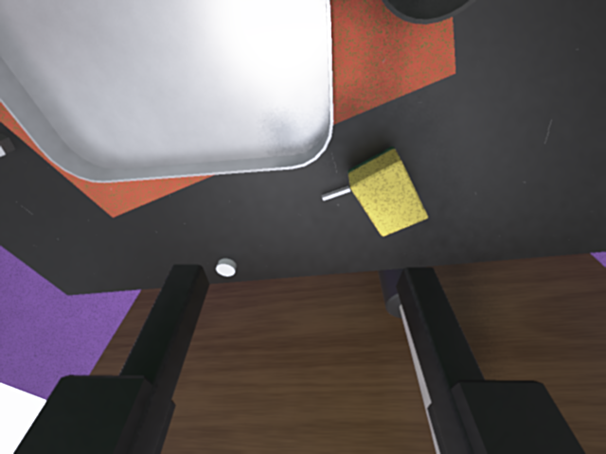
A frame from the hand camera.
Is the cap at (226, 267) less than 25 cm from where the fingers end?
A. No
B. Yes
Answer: A
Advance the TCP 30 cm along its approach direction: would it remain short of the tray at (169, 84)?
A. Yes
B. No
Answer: B
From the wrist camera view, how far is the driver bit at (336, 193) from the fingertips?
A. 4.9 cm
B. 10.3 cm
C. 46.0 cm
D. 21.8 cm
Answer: D
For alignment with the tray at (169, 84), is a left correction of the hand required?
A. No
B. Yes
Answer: B
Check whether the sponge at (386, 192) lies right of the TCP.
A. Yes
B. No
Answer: A
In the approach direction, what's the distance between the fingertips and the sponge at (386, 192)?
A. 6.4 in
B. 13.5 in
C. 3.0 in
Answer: A
